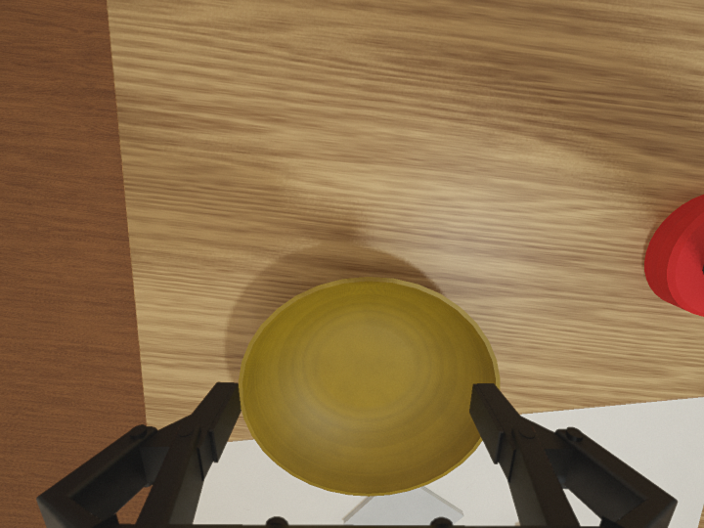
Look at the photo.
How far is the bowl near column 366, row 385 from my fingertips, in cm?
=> 15.2 cm
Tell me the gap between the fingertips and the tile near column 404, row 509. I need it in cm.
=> 26.5 cm
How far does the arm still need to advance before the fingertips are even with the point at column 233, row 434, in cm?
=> 13.0 cm
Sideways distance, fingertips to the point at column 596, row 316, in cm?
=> Right: 19.4 cm
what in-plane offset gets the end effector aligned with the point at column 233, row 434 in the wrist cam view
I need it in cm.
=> Left: 11.1 cm; down: 14.7 cm
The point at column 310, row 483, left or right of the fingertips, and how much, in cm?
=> Left: 3.4 cm
